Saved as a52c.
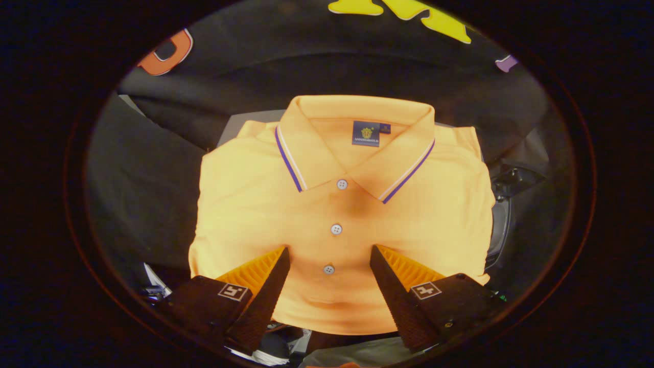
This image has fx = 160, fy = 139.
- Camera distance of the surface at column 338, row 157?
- around 18.3 cm
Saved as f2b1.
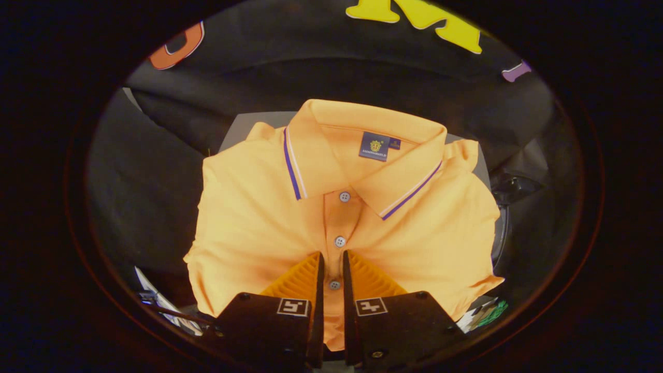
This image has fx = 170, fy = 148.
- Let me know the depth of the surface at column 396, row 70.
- around 34.0 cm
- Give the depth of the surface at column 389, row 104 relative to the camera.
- around 50.7 cm
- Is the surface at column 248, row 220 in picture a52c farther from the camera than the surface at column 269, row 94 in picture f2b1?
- no
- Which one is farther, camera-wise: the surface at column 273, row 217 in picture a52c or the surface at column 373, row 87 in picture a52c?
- the surface at column 373, row 87 in picture a52c
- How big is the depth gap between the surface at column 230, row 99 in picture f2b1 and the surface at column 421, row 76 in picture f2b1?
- around 7.3 cm
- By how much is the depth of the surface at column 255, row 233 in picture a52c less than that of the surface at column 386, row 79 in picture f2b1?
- 20.9 cm
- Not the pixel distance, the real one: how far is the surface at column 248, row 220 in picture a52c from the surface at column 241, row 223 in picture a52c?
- around 1.1 cm
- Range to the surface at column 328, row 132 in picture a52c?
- around 19.1 cm
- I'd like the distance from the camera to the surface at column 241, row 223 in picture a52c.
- around 18.1 cm
